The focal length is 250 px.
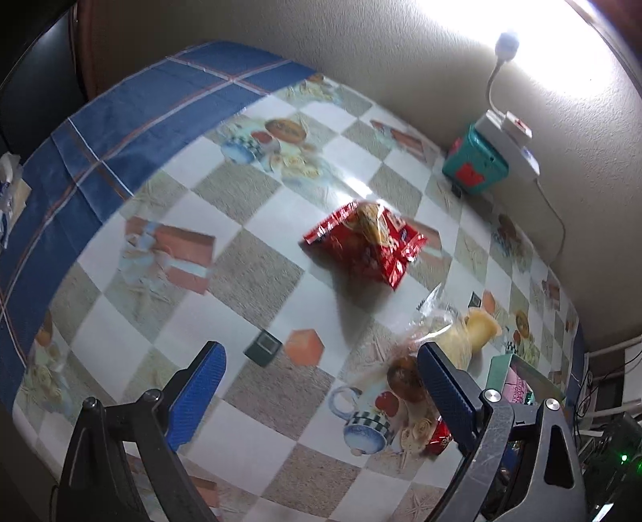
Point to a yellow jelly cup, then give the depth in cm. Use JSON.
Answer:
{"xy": [482, 329], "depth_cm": 21.1}

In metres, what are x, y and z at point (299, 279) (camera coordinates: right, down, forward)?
(-0.017, 0.003, 0.203)

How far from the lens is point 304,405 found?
172 mm

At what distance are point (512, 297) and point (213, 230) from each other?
0.40 m

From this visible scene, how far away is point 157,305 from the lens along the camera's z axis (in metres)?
0.16

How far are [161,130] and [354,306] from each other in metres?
0.29

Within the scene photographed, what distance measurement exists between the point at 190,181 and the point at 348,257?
0.17 meters

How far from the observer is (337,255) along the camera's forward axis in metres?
0.21

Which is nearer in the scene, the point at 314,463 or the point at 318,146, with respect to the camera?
the point at 314,463

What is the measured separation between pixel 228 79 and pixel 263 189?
0.781 ft

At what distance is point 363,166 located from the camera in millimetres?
270

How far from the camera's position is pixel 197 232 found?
0.619 ft

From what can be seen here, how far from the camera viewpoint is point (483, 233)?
1.013 feet

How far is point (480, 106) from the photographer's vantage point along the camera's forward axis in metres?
0.25

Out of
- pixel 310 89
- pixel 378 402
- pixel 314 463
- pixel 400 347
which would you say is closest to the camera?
pixel 314 463

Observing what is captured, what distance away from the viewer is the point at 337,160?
0.856 feet

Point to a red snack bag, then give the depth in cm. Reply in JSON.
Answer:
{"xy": [363, 242], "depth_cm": 20.0}

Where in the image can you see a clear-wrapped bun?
(437, 337)

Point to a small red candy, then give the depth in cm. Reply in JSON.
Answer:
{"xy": [439, 436], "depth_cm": 18.6}

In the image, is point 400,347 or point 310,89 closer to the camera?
point 400,347

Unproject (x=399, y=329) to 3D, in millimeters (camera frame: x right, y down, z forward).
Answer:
(73, 50, 216)
